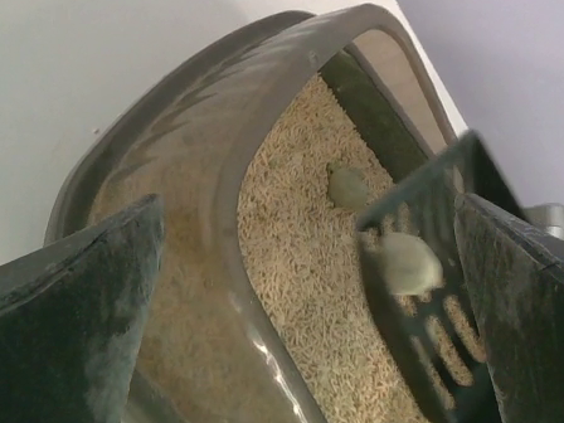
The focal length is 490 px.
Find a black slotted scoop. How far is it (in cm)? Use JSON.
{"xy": [431, 339], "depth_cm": 19.1}
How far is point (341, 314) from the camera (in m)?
0.318
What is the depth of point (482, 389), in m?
0.201
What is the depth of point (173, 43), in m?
0.309
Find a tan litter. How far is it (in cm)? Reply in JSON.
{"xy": [300, 254], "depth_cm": 30.9}
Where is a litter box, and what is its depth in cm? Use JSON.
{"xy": [224, 384], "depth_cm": 16.0}
